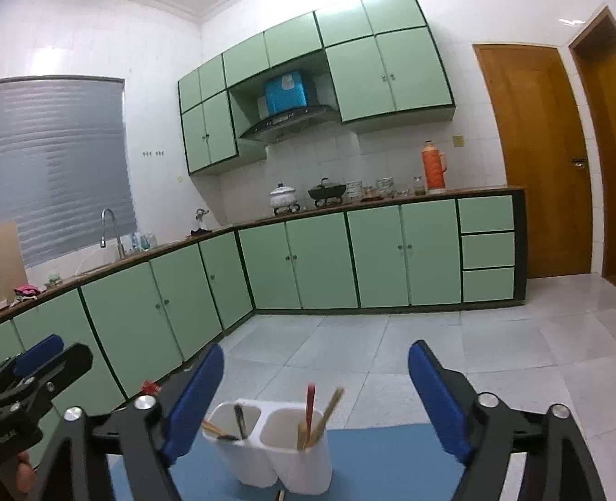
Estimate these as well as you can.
Seen from the camera, the spot at pixel 466,297 lies at a depth of 1.60 m.
The distance of the spot at pixel 352,435 from the spot at pixel 364,356 is about 1.11 m.
The distance between the lens and the spot at pixel 314,215 is 1.92 m.
The estimated depth of the spot at pixel 204,46 from the camera is 2.55 m.
